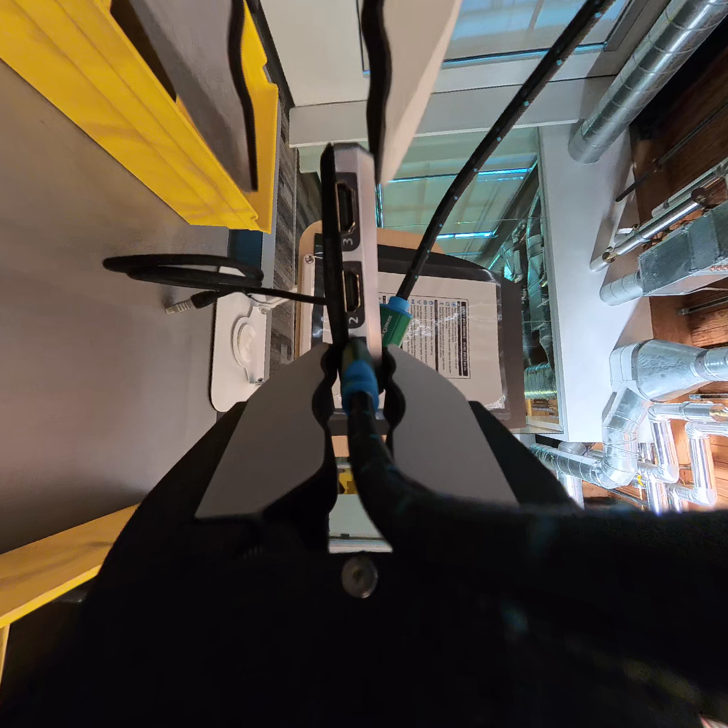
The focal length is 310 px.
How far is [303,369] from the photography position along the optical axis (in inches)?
4.34

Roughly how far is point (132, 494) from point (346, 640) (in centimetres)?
35.1

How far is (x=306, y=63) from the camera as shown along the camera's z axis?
2644 mm

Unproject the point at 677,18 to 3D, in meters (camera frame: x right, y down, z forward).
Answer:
(1.863, -2.052, 1.813)

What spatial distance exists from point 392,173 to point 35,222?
0.27m

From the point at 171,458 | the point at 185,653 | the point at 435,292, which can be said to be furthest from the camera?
the point at 435,292

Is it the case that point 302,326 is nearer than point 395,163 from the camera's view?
No

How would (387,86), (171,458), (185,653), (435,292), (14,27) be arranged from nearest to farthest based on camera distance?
1. (185,653)
2. (387,86)
3. (14,27)
4. (171,458)
5. (435,292)

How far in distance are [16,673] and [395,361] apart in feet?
1.06

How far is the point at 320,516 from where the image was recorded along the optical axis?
75 millimetres

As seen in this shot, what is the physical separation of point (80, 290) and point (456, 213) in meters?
5.51

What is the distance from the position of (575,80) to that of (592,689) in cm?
422.1

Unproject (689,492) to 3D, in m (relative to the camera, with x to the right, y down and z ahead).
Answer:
(2.290, 0.907, 2.152)

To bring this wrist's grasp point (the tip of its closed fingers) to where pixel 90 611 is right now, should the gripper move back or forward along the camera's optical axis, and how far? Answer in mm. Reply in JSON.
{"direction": "back", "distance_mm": 95}

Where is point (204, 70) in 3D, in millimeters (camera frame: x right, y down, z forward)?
(-40, -74, 77)

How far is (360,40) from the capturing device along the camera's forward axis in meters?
2.49

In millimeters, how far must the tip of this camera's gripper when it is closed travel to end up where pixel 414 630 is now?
111

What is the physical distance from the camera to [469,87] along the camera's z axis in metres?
2.85

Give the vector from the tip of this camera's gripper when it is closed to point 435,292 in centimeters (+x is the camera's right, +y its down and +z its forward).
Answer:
(11.3, -10.6, 33.5)

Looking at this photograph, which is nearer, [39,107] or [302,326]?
[39,107]

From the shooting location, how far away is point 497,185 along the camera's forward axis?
4.28 meters

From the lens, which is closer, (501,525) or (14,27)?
(501,525)

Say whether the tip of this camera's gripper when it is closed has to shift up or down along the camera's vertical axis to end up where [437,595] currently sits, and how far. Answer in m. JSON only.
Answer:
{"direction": "down", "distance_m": 0.043}

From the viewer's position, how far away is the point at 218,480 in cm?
7.1

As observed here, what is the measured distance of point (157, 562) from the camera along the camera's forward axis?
5.6 cm

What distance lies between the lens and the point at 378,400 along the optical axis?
3.40 inches

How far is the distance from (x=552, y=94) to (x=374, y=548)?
509.1 centimetres
